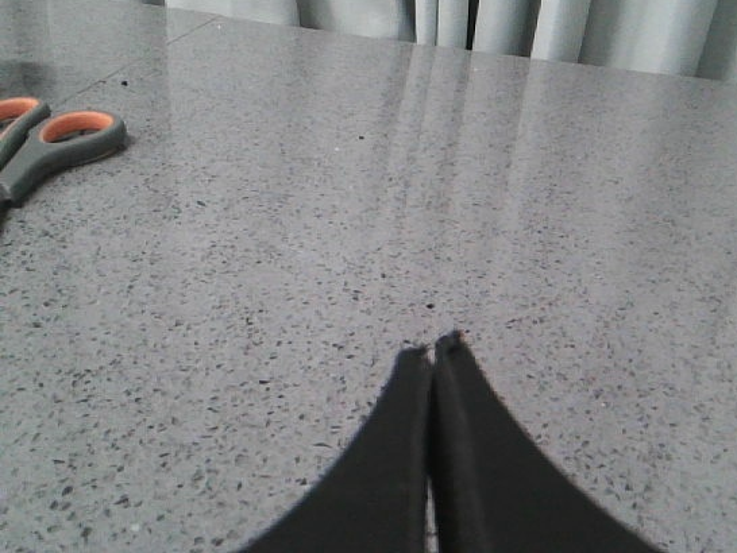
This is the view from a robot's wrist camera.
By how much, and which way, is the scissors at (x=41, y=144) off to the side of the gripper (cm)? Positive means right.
-19.0
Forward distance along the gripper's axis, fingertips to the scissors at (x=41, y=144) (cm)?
22.0
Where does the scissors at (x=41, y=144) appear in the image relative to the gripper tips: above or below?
above
